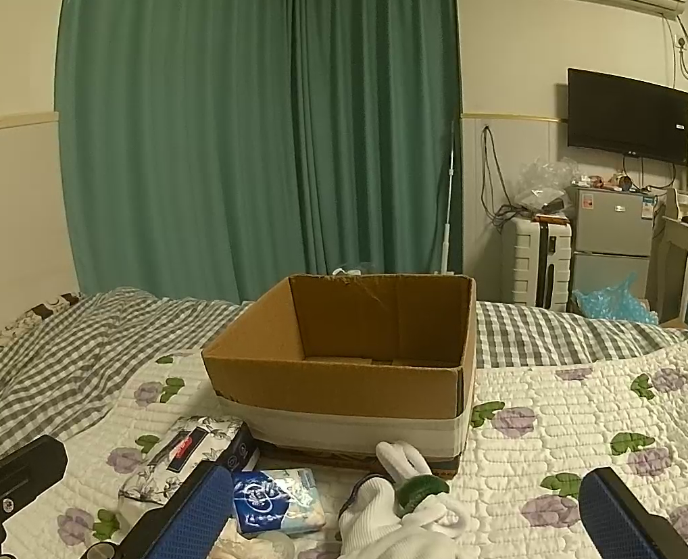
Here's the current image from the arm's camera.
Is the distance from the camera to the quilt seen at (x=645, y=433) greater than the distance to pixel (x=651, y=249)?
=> No.
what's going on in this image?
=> An open cardboard box sits on a bed with a floral quilt, with a few soft packs and a white fabric item in front of it and gripper parts at the lower edges.
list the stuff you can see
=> Cardboard box, floral quilt, checked bedding, blue and white pack, black and white patterned pack, white fabric item, green curtains, suitcase, small fridge, wall-mounted TV, plastic bags and gripper parts.
